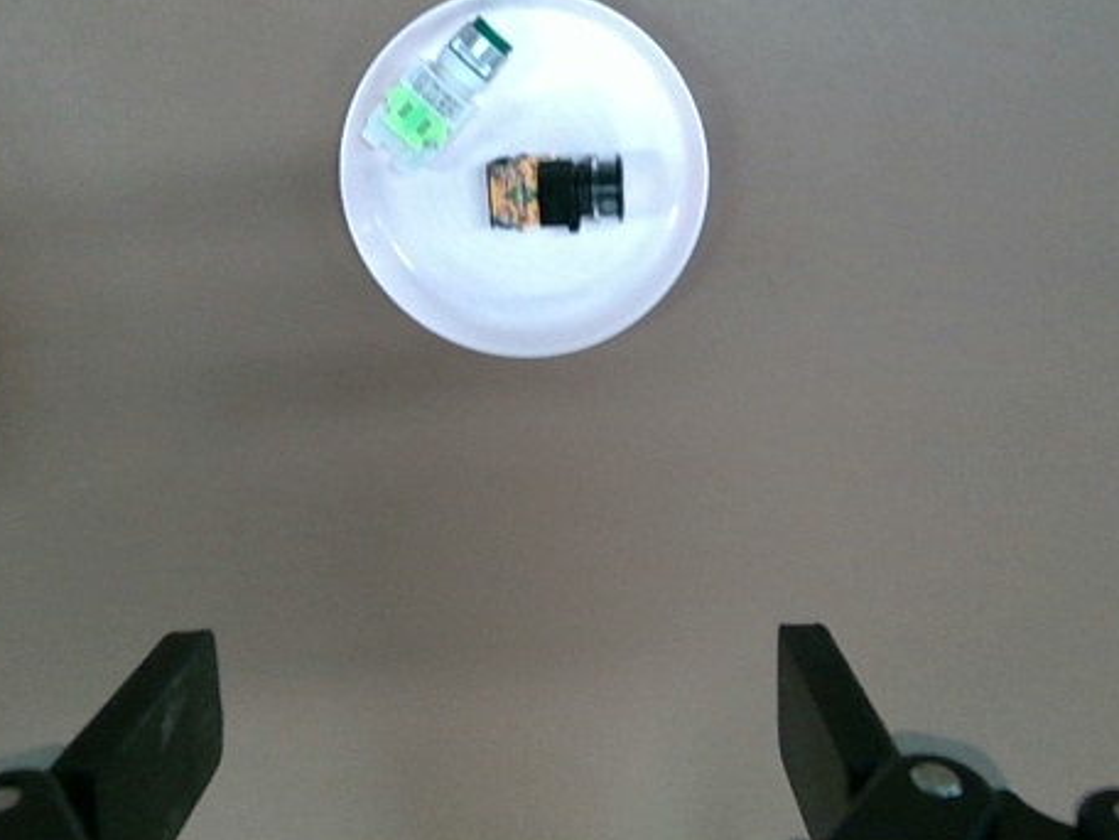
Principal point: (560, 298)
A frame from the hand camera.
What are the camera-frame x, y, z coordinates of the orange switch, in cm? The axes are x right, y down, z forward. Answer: -0.2, -5.2, 46.6
